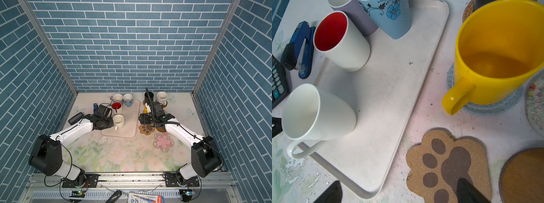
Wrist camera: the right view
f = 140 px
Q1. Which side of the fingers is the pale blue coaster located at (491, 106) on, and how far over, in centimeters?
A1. 14.3 centimeters right

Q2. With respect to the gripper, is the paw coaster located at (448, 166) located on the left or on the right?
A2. right

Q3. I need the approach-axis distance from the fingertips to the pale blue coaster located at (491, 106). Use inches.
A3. 4.8 inches

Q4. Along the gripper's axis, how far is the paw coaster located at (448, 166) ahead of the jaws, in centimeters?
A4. 8.8 centimeters

